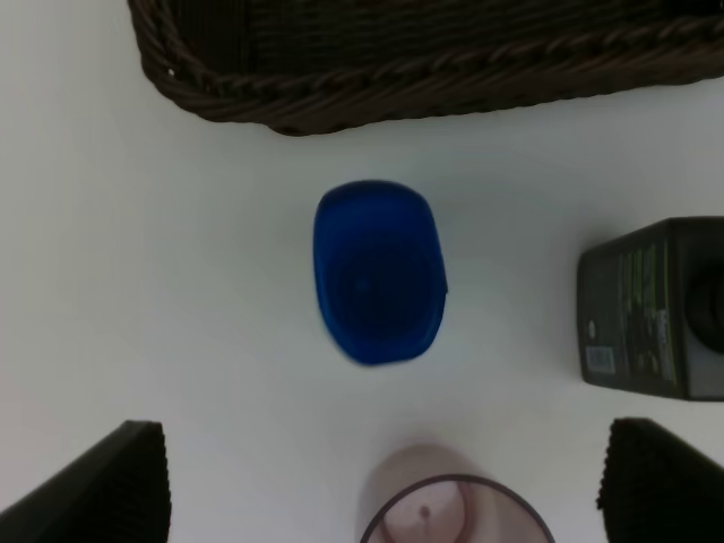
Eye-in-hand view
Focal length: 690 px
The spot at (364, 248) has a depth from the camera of 17.4cm.
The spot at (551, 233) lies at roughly 32.8cm from the camera.
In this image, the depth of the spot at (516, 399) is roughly 31.9cm.
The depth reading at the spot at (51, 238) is 32.1cm.
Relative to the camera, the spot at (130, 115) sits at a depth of 32.8cm.
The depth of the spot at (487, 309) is 32.4cm.
